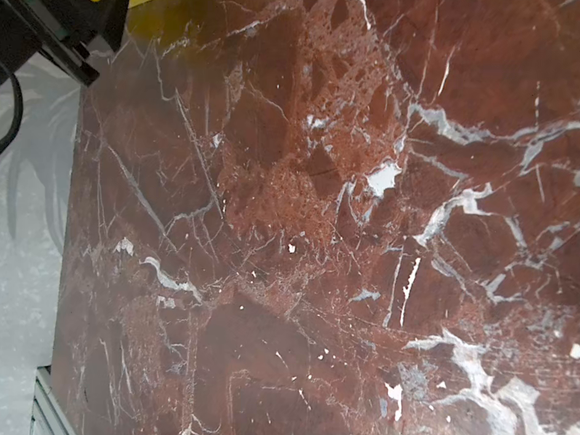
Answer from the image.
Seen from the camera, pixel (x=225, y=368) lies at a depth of 0.309 m.
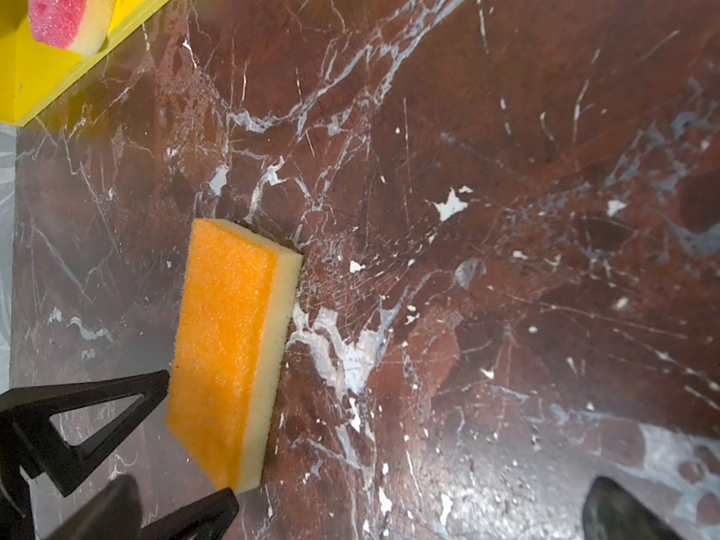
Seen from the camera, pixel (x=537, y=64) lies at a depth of 0.136 m.
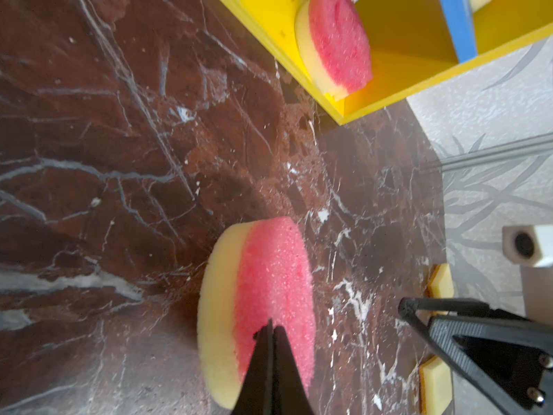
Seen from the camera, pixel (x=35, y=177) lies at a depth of 0.110 m.
